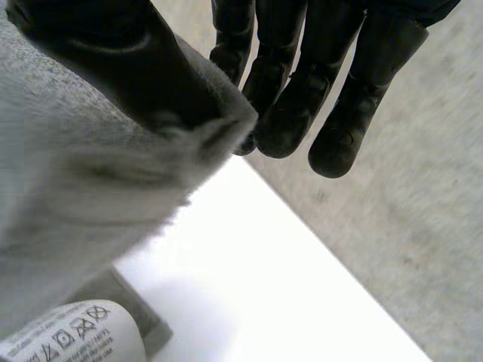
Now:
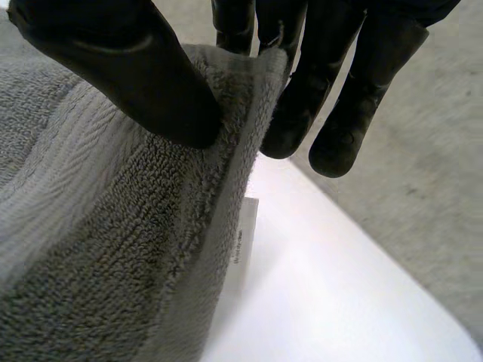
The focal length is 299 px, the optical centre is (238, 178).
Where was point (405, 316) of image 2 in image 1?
out of view
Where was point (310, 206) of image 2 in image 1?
[317, 267]
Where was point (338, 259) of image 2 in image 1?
[338, 317]
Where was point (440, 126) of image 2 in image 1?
[430, 207]
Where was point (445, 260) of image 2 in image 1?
[438, 324]
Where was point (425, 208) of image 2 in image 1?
[419, 276]
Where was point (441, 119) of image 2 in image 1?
[432, 202]
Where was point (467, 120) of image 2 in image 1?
[453, 205]
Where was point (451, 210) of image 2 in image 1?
[442, 280]
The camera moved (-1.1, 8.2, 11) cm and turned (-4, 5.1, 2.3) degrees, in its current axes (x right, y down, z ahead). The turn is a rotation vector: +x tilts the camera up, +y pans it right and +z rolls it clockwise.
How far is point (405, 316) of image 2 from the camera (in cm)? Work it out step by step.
Match in image 1: out of view, so can't triangulate
Depth by eye ≈ 42.5 cm
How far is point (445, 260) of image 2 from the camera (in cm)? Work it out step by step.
Match in image 1: (438, 324)
Lens distortion: small
Without the rotation = (438, 324) rotated by (4, -5.1, -2.3) degrees = (401, 285)
Disparity in x = 401 − 445 = -44 px
Pixels from centre = 401 − 238 = 163 px
Depth = (focal length × move right − pixels from centre × move ahead) ÷ disparity = (299 × (-1.1) − 163 × 11) ÷ (-44) = (-328.9 − 1793) ÷ (-44) = -2121.9 ÷ (-44) = 48.2 cm
